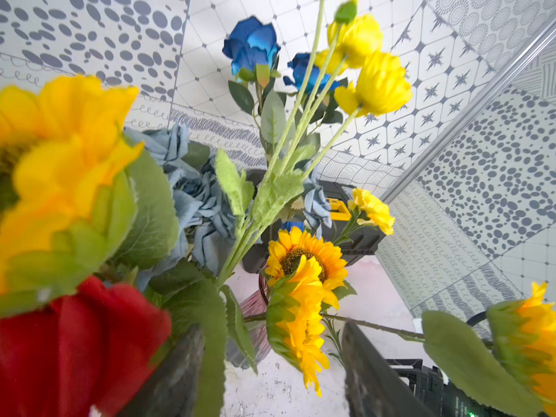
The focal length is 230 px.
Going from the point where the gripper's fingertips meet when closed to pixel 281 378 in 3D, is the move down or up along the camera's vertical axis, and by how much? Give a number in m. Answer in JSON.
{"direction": "down", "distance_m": 0.267}

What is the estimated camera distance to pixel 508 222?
0.637 metres

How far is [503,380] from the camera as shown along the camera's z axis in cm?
15.9

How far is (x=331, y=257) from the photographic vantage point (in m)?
0.287

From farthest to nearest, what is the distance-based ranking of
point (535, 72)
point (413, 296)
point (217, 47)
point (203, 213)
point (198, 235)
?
point (413, 296)
point (535, 72)
point (217, 47)
point (198, 235)
point (203, 213)

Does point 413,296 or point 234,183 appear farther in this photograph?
point 413,296

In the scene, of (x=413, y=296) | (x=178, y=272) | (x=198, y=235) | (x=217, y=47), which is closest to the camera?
(x=178, y=272)

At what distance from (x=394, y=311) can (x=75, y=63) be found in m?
0.940

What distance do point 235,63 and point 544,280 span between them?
816 millimetres

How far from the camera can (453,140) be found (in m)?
0.764

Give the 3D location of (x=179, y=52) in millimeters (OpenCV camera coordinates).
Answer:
(-170, -253, 394)

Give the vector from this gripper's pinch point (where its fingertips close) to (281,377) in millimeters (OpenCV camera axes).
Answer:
(10, 267, 377)

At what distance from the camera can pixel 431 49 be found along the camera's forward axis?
544 mm

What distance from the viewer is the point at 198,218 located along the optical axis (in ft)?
0.669

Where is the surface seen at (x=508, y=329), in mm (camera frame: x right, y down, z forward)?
(169, 83, 177)

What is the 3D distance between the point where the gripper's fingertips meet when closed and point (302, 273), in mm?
90

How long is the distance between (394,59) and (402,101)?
0.030 m

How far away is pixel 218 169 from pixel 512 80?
0.891m

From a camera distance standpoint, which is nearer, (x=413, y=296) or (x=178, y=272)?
(x=178, y=272)

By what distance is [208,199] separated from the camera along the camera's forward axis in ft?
0.691

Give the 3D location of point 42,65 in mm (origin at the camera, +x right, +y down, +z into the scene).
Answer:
(-367, -210, 350)

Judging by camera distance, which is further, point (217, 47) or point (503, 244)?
point (503, 244)

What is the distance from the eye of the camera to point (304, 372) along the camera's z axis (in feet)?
0.564

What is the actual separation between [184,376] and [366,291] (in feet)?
2.498

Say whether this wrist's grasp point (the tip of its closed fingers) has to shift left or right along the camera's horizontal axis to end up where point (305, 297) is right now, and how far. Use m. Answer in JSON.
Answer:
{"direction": "right", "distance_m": 0.022}

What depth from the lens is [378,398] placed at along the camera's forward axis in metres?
0.065
